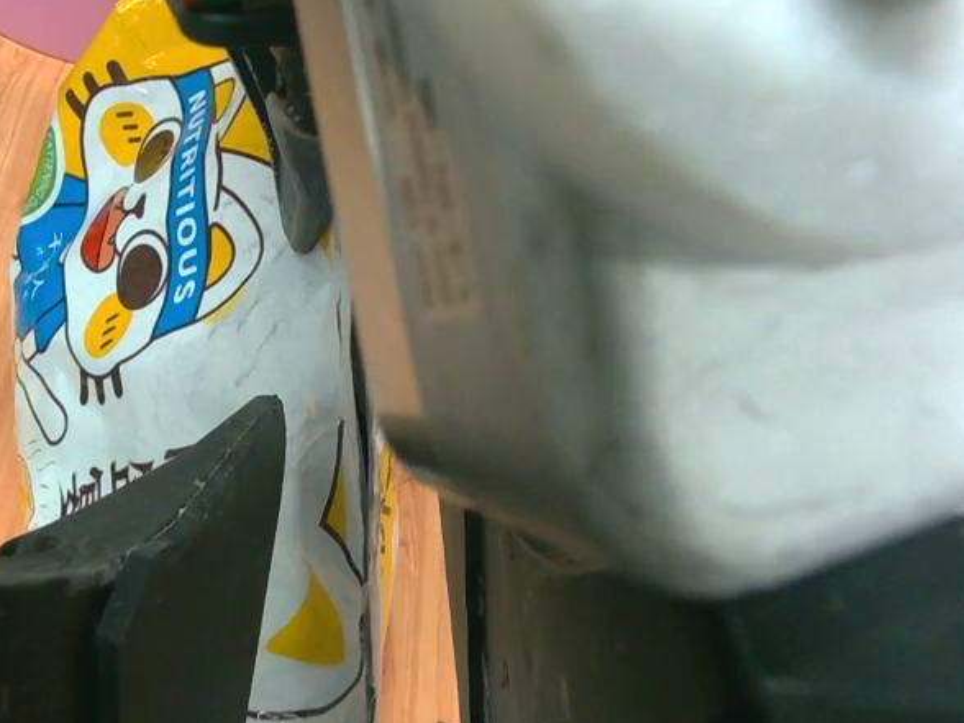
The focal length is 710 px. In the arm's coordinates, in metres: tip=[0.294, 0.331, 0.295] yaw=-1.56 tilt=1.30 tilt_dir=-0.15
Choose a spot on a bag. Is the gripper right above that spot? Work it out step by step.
Bag: pixel (182, 320)
Spot straight below the gripper: (307, 444)
Gap right in the picture ≈ -0.025 m
Gap up in the picture ≈ 0.042 m
Picture right, in the arm's axes = (cos(yaw), sin(yaw)) = (cos(-1.56), sin(-1.56)) = (0.011, -1.000)
Picture up, in the arm's axes = (-sin(yaw), cos(yaw)) = (1.000, 0.011)
Move = gap right * picture right + gap up * picture up = -0.025 * (0.011, -1.000) + 0.042 * (1.000, 0.011) = (0.042, 0.025) m
Target = tip + move = (0.294, 0.331) + (0.042, 0.025) = (0.336, 0.356) m
Distance to move = sqrt(0.042^2 + 0.025^2) = 0.049 m
Lined up (within 0.02 m)? 0.049 >= 0.02, so no
